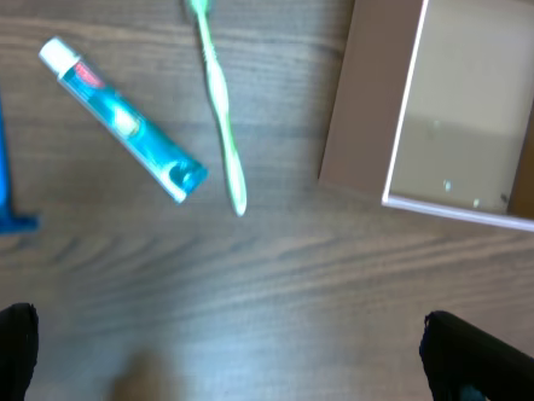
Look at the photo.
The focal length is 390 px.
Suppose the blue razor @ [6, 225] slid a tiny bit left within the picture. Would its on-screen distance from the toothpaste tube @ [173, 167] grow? yes
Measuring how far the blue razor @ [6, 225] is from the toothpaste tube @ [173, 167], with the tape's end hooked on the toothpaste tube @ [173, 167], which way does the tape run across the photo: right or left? left
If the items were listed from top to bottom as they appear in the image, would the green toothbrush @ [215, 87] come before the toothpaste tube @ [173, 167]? yes
